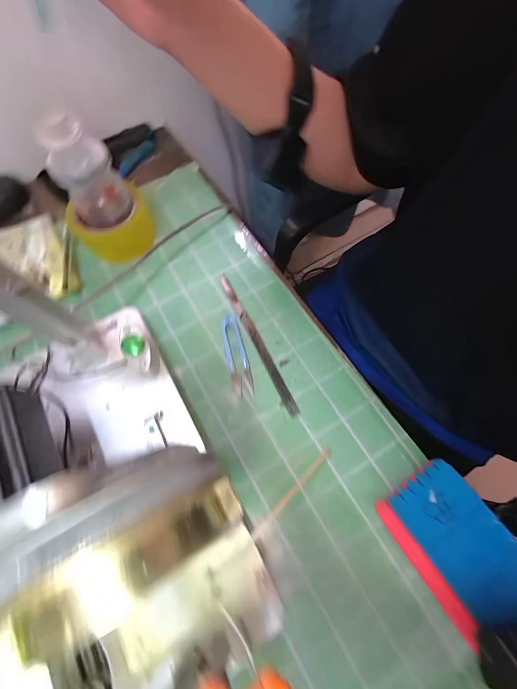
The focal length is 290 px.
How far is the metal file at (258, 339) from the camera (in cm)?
34.9
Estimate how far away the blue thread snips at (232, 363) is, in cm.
34.1
